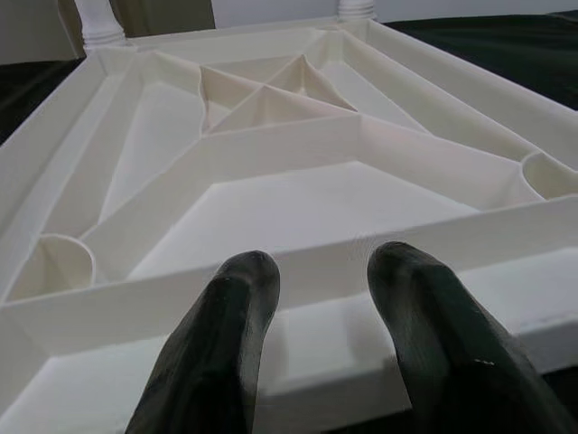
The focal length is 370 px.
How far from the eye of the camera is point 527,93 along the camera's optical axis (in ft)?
0.739

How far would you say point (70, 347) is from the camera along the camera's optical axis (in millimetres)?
136

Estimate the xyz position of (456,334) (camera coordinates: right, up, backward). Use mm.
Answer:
(27, -19, -61)

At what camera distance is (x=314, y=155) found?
0.774 ft

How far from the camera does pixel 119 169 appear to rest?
0.251 m

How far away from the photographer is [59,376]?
131 mm

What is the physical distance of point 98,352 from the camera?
137 millimetres

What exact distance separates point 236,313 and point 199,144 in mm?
159

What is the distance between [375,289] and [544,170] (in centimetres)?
12.9

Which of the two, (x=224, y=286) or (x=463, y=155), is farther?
(x=463, y=155)

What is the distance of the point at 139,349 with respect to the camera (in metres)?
0.136

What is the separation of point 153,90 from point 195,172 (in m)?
0.226

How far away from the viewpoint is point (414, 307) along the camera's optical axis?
0.074 m

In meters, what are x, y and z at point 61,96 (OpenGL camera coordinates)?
(-0.192, 0.102, -0.300)

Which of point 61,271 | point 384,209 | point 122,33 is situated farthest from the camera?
point 122,33

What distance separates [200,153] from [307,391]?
15.2 centimetres

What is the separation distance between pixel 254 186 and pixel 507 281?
5.72 inches

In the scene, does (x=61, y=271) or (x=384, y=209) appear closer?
(x=61, y=271)

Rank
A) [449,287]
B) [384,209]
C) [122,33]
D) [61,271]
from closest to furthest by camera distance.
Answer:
[449,287] < [61,271] < [384,209] < [122,33]

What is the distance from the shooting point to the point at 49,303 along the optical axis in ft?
0.405

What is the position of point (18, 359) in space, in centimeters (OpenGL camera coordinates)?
(-9.7, -4.9, -12.7)

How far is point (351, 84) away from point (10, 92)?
355mm

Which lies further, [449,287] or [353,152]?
[353,152]
